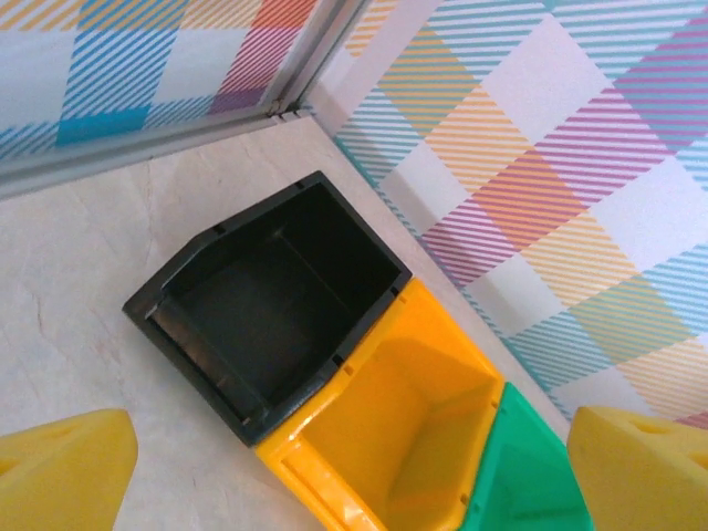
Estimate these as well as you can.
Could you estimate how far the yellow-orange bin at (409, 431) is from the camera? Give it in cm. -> About 38.4 centimetres from the camera.
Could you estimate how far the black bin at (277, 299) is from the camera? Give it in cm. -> 37.5 centimetres.
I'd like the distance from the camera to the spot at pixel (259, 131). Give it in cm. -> The camera is 47.3 centimetres from the spot at pixel (259, 131).
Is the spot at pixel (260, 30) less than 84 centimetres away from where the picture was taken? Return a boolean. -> True
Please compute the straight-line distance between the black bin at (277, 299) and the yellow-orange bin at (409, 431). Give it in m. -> Estimated: 0.166 metres.
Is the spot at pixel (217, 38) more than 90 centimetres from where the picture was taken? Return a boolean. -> False
